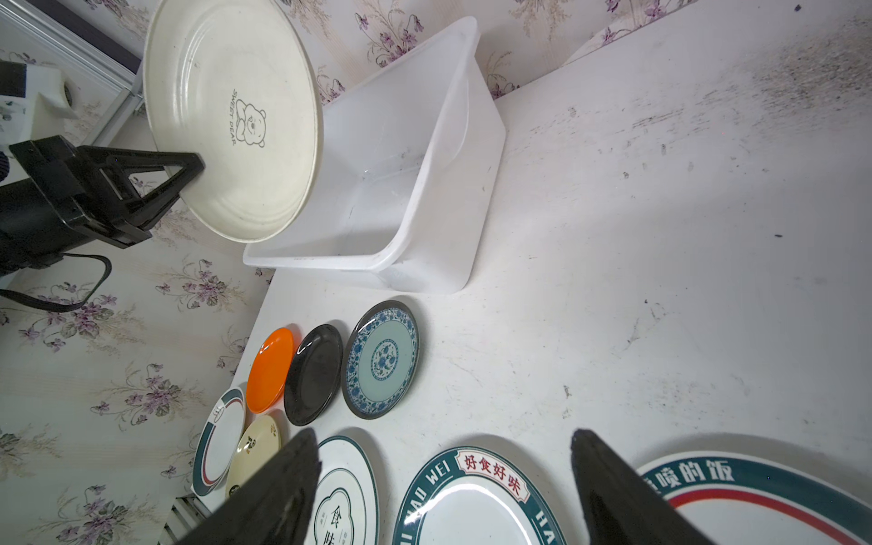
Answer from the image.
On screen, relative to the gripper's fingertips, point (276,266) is higher.
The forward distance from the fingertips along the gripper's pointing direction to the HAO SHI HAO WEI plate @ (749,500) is 0.051 meters.
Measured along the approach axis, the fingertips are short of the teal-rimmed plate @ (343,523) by 0.143 meters.
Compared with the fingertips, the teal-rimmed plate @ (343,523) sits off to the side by 0.118 meters to the left.
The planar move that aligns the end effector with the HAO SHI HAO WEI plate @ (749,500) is 0.196 meters to the right and 0.121 meters down.
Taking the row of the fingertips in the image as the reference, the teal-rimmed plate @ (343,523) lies below it.
